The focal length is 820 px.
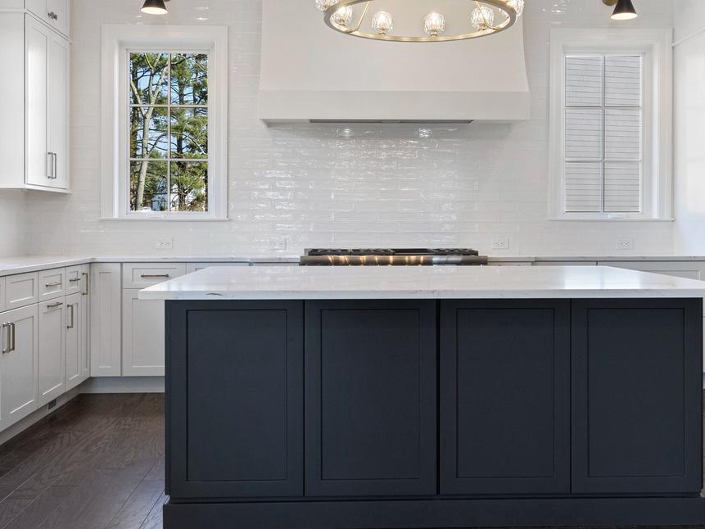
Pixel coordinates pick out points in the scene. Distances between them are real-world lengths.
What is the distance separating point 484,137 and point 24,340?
11.0ft

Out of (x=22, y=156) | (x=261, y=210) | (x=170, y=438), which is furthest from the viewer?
(x=261, y=210)

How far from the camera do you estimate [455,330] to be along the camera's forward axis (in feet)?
9.92

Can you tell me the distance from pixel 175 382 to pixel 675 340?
1862mm

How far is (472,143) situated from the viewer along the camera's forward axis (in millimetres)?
5898

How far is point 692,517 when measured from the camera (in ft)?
9.96

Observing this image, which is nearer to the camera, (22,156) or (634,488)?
(634,488)

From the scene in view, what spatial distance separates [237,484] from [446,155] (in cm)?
349

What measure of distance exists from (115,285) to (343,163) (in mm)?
1805

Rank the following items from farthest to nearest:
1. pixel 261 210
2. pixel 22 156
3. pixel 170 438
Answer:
pixel 261 210, pixel 22 156, pixel 170 438

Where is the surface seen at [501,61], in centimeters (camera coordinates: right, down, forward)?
(101, -139, 547)

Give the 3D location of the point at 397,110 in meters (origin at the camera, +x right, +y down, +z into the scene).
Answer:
(0.30, -1.03, 5.41)

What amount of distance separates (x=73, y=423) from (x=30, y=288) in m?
0.86

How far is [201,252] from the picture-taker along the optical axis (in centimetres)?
589

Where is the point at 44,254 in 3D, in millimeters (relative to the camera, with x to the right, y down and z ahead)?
(-2171, -81, 5802)

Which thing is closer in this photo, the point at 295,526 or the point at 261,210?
the point at 295,526

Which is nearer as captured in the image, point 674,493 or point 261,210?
point 674,493

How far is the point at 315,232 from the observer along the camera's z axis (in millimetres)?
5923

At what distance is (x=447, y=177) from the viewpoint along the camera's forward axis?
5923 mm

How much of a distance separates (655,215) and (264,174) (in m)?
2.89

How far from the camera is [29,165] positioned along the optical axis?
16.8ft

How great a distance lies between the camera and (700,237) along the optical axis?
5.46m

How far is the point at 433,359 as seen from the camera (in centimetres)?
302
